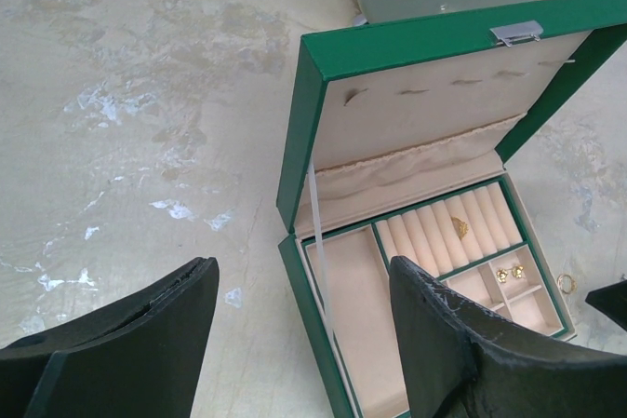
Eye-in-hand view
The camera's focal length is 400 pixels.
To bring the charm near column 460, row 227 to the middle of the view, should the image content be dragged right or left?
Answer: Left
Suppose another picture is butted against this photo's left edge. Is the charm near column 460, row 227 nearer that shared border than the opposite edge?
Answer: No
